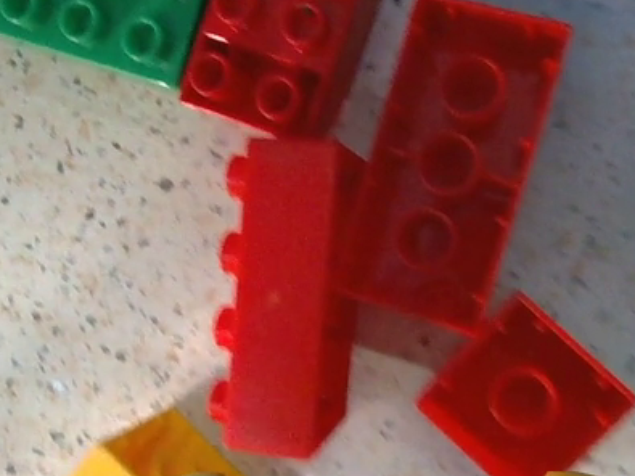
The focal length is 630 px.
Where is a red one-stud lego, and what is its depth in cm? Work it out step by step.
Position in the image: (524, 401)
Endpoints: (468, 345), (582, 454)
Size in pixels = sqrt((582 - 468)^2 + (454 - 345)^2) = 158 px
True size ≈ 3.1 cm
Distance from the camera = focal length * true size / size in pixels = 630 * 3.1 / 158 = 12.4 cm
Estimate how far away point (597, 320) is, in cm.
14.4
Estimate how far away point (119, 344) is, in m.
0.165
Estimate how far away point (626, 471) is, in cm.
14.4
